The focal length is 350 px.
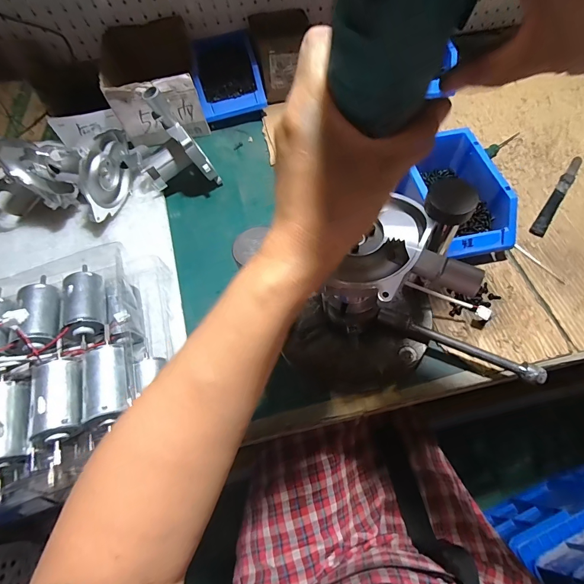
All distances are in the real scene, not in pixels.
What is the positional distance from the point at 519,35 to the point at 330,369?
33.4 centimetres

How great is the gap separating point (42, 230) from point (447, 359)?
61.8cm

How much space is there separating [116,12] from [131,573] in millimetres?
802

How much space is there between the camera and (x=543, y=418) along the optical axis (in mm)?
1011

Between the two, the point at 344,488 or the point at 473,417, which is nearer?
the point at 344,488

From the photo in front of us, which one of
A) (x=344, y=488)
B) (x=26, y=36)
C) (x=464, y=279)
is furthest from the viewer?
(x=26, y=36)

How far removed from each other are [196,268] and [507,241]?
0.42 m

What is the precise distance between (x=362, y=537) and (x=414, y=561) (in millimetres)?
75

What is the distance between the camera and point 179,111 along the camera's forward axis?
583 millimetres

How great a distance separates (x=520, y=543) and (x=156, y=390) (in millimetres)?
779

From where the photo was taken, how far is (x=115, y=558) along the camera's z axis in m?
0.19

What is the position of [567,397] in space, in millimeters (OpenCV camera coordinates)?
(829, 314, 1019)

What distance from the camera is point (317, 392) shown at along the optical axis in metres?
0.40

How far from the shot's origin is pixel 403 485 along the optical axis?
0.48m

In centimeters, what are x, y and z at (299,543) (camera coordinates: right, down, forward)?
(1.1, 29.2, 42.0)

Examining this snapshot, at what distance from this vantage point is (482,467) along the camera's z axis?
3.295 ft

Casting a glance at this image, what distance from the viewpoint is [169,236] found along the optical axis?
525 mm

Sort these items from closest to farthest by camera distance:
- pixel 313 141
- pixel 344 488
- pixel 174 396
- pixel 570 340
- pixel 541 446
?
pixel 313 141
pixel 174 396
pixel 570 340
pixel 344 488
pixel 541 446

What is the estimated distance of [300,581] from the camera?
0.40m

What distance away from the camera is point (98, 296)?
41.3 cm

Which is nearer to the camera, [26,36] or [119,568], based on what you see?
[119,568]

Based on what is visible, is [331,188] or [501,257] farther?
[501,257]

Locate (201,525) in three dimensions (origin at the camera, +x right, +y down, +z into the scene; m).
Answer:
(-0.055, 0.143, 0.225)
